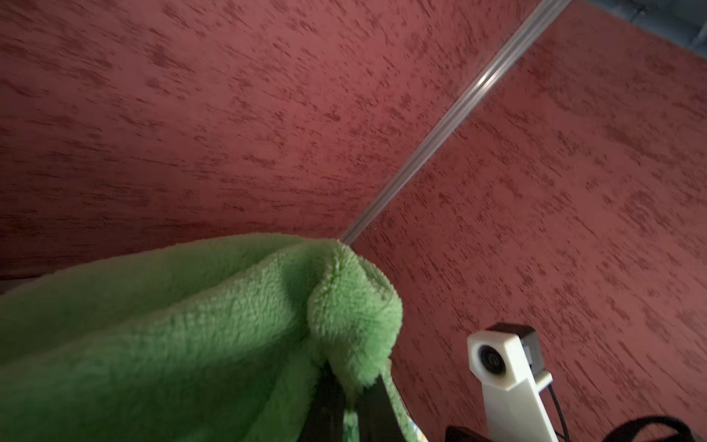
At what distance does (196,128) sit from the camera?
38.9 centimetres

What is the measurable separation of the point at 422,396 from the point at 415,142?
72.1 centimetres

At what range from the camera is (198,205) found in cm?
50.7

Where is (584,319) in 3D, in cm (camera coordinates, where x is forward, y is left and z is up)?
(52.8, -49.9, -20.0)

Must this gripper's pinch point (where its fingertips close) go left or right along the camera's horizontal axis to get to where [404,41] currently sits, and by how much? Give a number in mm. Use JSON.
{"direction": "right", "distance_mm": 98}

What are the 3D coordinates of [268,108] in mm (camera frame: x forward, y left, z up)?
(422, 141, 176)

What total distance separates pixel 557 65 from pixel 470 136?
21.8 cm

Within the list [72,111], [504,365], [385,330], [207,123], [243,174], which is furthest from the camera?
[243,174]

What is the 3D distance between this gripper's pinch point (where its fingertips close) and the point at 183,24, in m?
0.384

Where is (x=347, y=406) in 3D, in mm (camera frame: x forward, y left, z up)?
(70, 1, -50)

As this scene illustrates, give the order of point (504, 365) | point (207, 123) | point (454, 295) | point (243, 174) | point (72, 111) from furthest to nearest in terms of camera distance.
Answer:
1. point (454, 295)
2. point (243, 174)
3. point (207, 123)
4. point (72, 111)
5. point (504, 365)

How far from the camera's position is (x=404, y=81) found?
1.730 ft

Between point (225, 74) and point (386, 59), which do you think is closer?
point (225, 74)

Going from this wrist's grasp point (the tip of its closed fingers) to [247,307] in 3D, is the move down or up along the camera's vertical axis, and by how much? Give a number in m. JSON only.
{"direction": "up", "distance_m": 0.026}

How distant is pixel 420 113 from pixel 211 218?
1.830 ft

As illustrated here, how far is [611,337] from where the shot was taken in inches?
19.69

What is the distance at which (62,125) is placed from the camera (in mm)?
308

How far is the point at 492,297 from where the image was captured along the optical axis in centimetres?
64.3

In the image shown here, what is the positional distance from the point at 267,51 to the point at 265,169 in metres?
0.220

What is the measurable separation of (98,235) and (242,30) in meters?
0.428

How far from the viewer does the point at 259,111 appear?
41.8 centimetres

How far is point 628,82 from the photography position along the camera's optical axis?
0.495m

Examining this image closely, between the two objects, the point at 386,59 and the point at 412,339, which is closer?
the point at 386,59

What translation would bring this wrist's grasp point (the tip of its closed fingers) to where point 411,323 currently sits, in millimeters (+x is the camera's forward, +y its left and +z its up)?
(695, -192, -261)

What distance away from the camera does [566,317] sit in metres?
0.547

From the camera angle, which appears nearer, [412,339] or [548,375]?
[548,375]

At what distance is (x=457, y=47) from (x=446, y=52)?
2.9 cm
